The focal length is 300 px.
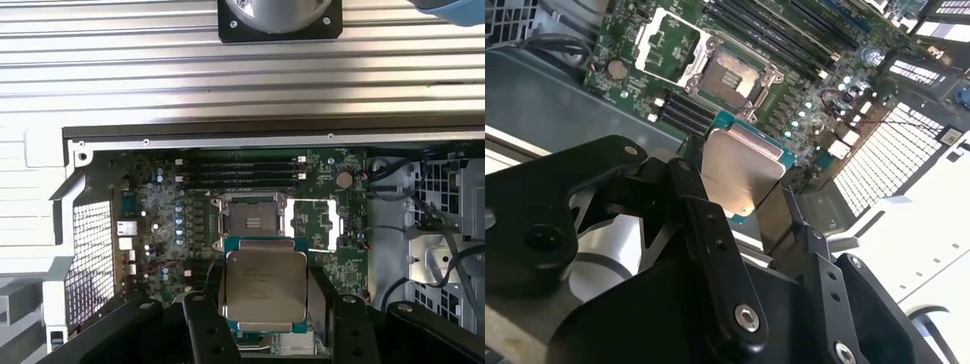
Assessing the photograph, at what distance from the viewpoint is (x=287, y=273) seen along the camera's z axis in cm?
15.8

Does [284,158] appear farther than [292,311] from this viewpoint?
Yes

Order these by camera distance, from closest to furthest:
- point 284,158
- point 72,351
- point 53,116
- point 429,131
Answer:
point 72,351 → point 429,131 → point 284,158 → point 53,116

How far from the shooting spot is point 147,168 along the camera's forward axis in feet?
1.232

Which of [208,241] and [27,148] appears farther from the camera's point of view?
[208,241]

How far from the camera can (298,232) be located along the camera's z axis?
0.374 meters

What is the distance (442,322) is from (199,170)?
1.000 ft

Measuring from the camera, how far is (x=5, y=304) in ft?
1.203

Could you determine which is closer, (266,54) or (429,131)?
(429,131)

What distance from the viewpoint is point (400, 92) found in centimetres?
38.5

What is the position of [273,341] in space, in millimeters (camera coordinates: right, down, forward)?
(38, 199, 380)

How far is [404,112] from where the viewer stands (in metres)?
0.386

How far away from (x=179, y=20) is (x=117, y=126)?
0.787 feet

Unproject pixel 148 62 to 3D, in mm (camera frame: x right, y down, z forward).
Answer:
(-124, -163, 393)

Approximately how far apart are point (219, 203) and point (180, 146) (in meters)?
0.159

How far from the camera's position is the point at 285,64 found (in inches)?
15.27

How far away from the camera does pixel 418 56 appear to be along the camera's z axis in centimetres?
38.3

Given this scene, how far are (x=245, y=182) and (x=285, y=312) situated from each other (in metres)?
0.227

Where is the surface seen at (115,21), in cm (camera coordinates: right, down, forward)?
(-16.9, -21.8, 39.2)

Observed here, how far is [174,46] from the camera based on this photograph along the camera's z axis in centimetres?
39.1

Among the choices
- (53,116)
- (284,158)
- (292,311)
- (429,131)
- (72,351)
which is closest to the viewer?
(72,351)

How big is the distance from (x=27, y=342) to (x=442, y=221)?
20.20 inches

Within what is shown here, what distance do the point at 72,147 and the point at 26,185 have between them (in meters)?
0.241
